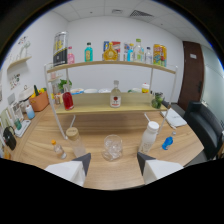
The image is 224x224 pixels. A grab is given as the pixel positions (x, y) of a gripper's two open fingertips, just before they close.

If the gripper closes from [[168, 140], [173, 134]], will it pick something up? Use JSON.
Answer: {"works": true}

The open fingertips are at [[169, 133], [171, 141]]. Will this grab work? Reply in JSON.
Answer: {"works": true}

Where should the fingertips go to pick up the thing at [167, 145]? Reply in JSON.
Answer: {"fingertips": [[167, 133], [174, 142]]}

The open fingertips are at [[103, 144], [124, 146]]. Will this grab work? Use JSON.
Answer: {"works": true}

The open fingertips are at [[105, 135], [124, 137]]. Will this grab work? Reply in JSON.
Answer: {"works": false, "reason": "misses"}

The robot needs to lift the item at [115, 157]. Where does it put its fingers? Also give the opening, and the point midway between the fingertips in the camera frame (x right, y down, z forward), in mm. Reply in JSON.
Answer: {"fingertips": [[101, 148], [125, 148]], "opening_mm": 90, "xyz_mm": [5, 136, 311]}

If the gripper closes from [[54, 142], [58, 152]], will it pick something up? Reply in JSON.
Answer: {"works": true}

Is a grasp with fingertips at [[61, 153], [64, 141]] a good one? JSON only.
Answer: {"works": false, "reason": "misses"}

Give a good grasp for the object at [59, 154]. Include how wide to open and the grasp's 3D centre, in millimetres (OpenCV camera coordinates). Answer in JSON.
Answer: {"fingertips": [[51, 149], [63, 144]], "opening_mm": 60, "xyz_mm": [-206, 130, 261]}

